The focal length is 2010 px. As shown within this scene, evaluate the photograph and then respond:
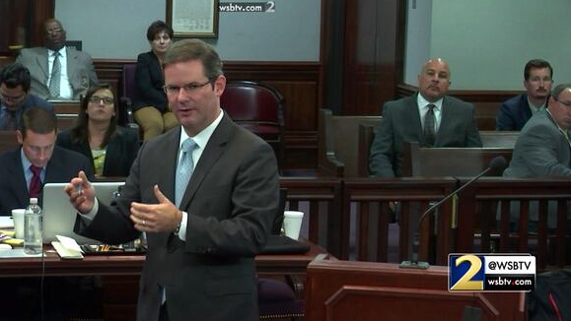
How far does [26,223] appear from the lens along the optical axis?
7594 mm

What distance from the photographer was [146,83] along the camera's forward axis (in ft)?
58.8

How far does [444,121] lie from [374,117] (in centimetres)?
134

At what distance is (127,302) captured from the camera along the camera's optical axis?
30.5ft

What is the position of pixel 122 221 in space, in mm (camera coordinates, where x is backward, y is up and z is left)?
(-5638, -170, 457)

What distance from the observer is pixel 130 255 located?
777 centimetres

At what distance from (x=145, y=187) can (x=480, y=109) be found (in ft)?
39.0

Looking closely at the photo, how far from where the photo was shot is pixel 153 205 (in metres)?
5.08

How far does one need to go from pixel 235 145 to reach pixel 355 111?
15138 millimetres

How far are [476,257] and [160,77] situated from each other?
1413cm

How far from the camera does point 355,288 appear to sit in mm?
4566

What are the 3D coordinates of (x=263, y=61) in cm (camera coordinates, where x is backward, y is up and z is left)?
(-2035, 101, 22)

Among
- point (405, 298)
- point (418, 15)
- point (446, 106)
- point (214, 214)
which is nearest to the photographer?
point (405, 298)

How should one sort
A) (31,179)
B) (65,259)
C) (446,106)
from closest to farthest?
(65,259) < (31,179) < (446,106)

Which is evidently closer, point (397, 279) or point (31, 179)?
point (397, 279)

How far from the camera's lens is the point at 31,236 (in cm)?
765

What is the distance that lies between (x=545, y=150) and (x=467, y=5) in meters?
6.15

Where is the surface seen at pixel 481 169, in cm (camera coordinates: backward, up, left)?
(-1155, -5, -113)

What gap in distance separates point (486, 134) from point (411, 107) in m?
0.63

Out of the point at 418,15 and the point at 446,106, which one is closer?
the point at 446,106

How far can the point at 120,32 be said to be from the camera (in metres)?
19.8

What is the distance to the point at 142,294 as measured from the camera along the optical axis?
569cm

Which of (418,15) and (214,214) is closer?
(214,214)
